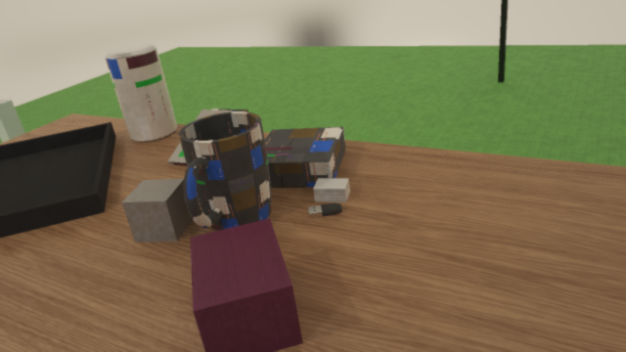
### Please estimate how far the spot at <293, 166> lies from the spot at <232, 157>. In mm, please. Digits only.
97

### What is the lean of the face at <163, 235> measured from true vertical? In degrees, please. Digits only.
0

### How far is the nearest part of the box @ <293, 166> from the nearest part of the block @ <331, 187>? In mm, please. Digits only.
7

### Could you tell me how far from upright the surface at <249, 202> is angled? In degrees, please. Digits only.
5

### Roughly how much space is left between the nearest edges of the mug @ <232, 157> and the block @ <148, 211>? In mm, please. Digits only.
10

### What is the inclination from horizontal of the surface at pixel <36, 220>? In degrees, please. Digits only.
90

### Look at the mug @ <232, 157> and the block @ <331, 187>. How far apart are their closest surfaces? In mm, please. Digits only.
40

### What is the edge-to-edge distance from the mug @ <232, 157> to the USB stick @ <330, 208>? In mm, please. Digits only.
36

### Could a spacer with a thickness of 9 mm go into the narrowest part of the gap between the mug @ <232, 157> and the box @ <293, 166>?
Yep

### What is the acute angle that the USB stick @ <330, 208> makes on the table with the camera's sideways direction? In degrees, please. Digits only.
3

